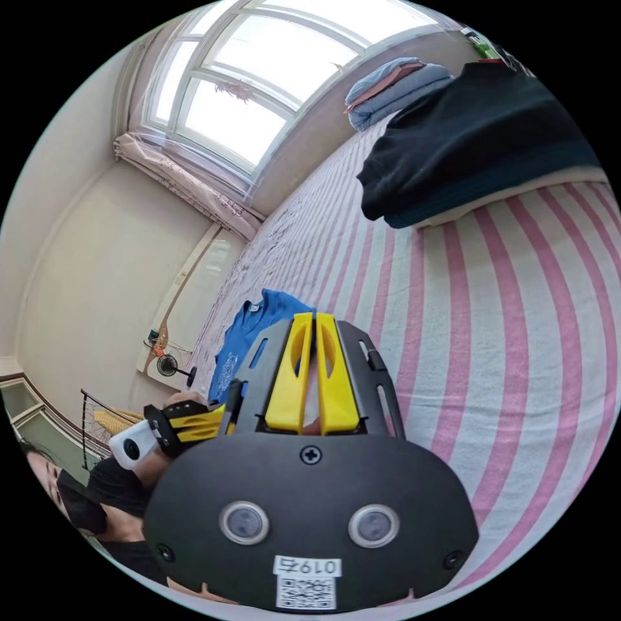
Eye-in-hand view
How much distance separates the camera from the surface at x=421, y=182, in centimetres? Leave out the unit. 15.6
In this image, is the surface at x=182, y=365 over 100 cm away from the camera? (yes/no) yes
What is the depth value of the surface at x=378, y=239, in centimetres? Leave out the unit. 31.8
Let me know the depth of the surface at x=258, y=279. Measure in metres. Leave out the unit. 1.009
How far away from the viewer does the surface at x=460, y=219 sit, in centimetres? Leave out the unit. 18.1
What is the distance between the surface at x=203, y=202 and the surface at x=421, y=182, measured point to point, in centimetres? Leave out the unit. 346.1
